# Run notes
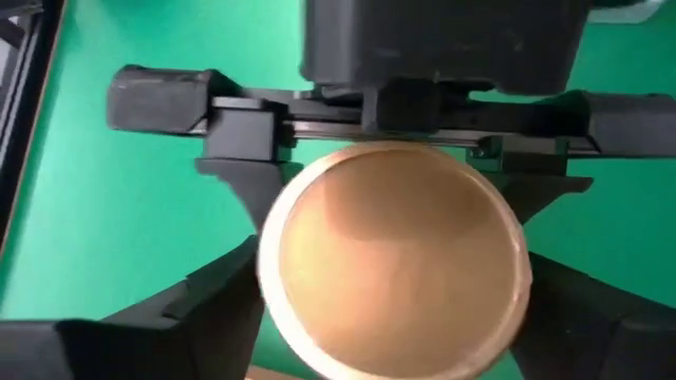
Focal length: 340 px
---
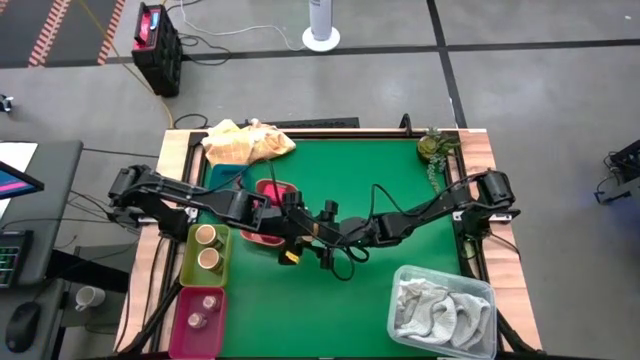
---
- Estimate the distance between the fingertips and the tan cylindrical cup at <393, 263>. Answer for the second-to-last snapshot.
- 3.1 cm
